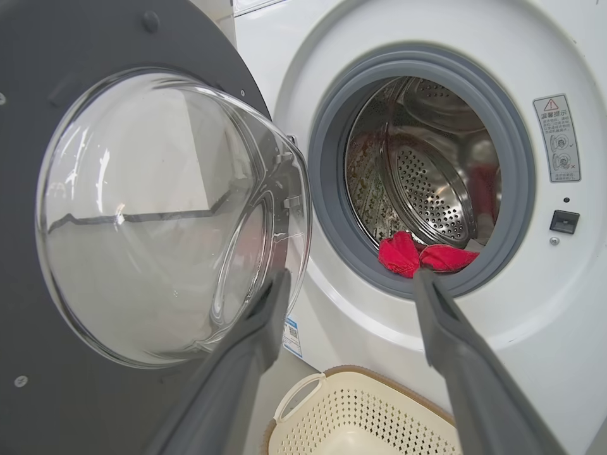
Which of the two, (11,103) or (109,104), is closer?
(11,103)

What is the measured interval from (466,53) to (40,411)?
0.48m

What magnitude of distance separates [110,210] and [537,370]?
1.535ft

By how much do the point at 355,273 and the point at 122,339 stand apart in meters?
0.36

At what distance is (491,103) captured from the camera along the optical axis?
0.31 metres

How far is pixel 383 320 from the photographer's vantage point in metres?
0.52

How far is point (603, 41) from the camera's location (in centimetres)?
22.1

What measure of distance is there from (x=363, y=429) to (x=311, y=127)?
57.0cm

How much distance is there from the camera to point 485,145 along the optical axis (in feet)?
2.12

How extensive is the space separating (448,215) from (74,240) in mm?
738

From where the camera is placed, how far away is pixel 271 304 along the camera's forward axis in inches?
3.59

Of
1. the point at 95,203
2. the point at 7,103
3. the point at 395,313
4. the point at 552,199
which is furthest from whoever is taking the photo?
the point at 395,313

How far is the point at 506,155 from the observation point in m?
0.31

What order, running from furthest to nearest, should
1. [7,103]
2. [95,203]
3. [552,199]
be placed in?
1. [552,199]
2. [95,203]
3. [7,103]

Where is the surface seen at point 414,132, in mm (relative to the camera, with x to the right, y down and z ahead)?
(276, -238, 770)

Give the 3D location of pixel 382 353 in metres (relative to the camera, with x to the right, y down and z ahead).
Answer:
(0.137, 0.223, 0.518)

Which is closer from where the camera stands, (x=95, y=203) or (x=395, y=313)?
(x=95, y=203)

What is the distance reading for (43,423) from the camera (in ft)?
0.72

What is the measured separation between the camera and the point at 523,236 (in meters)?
0.32

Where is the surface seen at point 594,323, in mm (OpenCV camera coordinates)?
(296, 97, 272)

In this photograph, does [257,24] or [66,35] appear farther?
[257,24]

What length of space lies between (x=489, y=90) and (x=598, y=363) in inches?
12.24

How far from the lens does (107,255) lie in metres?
0.25
